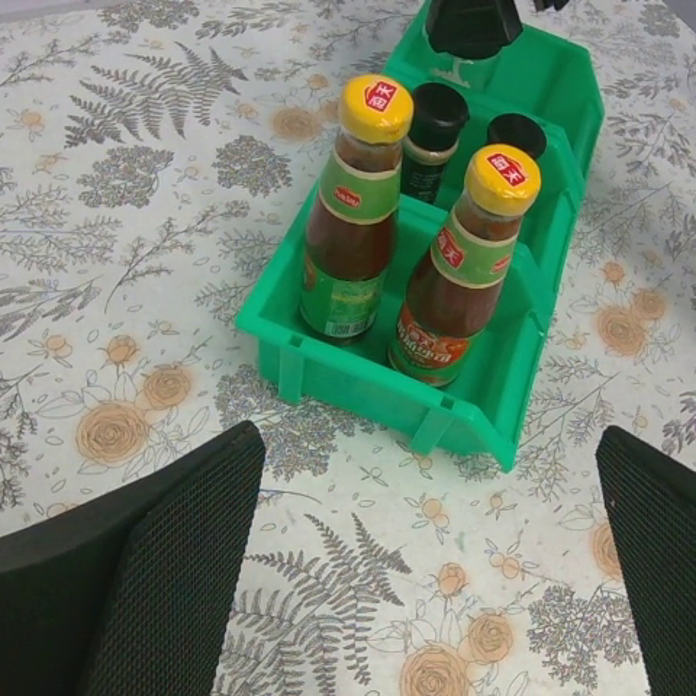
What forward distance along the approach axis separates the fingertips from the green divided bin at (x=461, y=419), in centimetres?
approximately 11.2 centimetres
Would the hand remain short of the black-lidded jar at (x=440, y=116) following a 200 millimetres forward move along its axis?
yes
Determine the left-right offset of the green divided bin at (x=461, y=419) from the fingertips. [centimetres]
right by 1.3 centimetres
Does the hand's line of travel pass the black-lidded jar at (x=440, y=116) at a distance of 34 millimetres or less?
no
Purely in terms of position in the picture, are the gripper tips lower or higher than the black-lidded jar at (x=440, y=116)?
lower
